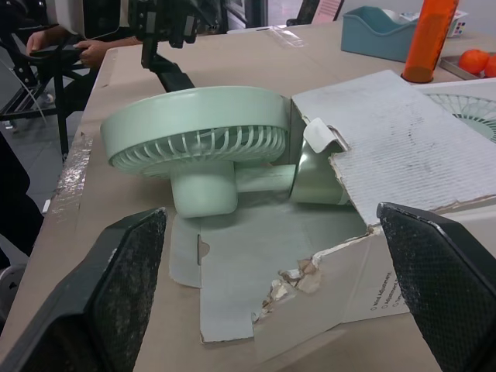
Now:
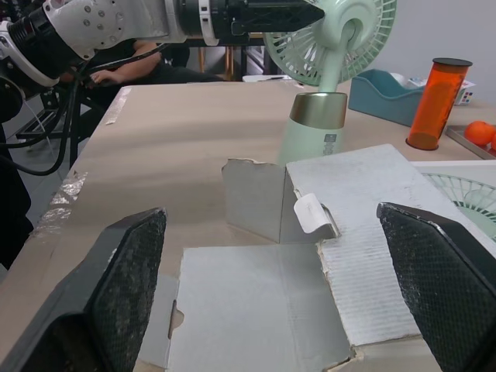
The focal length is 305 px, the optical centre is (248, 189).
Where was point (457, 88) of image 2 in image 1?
[451, 15]
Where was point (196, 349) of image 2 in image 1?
[225, 270]
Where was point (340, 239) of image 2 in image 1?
[350, 151]
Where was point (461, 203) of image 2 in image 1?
[459, 115]
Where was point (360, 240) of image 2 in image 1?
[369, 151]
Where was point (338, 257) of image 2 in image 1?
[349, 166]
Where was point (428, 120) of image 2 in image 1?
[422, 52]
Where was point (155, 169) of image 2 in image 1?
hidden
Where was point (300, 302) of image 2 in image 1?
[313, 224]
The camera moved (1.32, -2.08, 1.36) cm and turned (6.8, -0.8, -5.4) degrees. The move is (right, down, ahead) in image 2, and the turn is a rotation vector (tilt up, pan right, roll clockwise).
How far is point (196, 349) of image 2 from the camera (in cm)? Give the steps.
In image 1: (225, 270)
Lens distortion: small
Without the rotation = (225, 270) rotated by (-6.8, 0.8, 5.4) degrees = (219, 308)
Shift in y = 308 - 349 = -41 px
Pixels from centre = 308 - 189 = 119 px
Depth = (focal length · move down - pixels from centre · move ahead) / shift = (305 · (-2.08) - 119 · 1.36) / (-41) = (-634.4 - 161.84) / (-41) = -796.24 / (-41) = 19.4 cm
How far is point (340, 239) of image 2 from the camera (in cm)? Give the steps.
In image 1: (350, 151)
Lens distortion: small
Without the rotation = (350, 151) rotated by (-6.8, 0.8, 5.4) degrees = (356, 197)
Shift in y = 197 - 239 = -42 px
Pixels from centre = 197 - 189 = 8 px
Depth = (focal length · move down - pixels from centre · move ahead) / shift = (305 · (-2.08) - 8 · 1.36) / (-42) = (-634.4 - 10.88) / (-42) = -645.28 / (-42) = 15.4 cm
